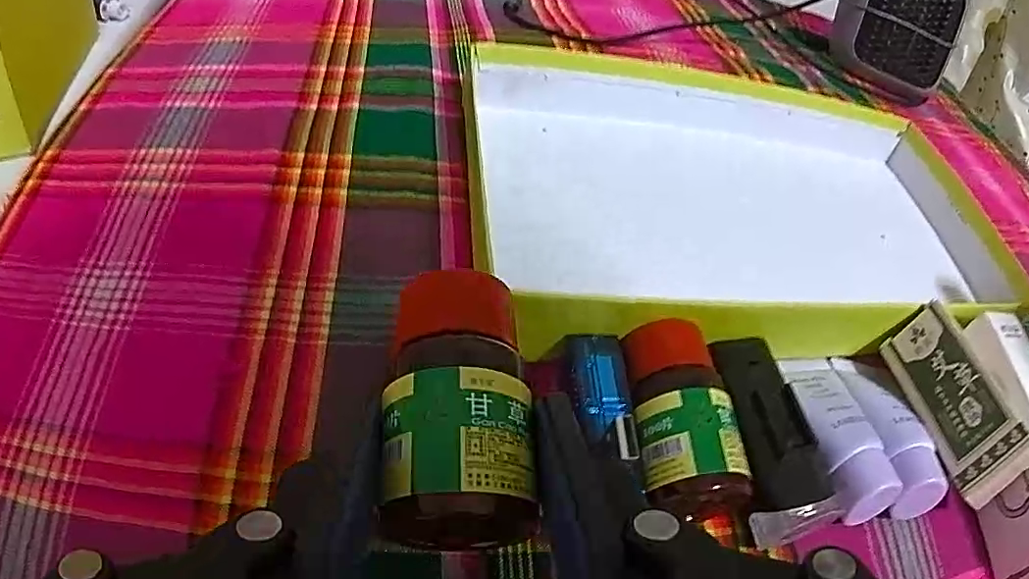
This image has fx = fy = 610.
**Question:** Would choosing the pale violet Laneige tube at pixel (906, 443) be an error if the request was for whichever of the pale violet Laneige tube and the bottle at pixel (454, 402) is further right in the image?
A: yes
B: no
**Answer:** B

**Question:** If you rotated the image a half turn, which side of the pale violet Laneige tube would the bottle at pixel (454, 402) be on, right or left?
A: right
B: left
**Answer:** A

**Question:** If the pale violet Laneige tube were put where the bottle at pixel (454, 402) is and the bottle at pixel (454, 402) where the pale violet Laneige tube is, would the bottle at pixel (454, 402) be moving away from the camera?
A: yes
B: no
**Answer:** A

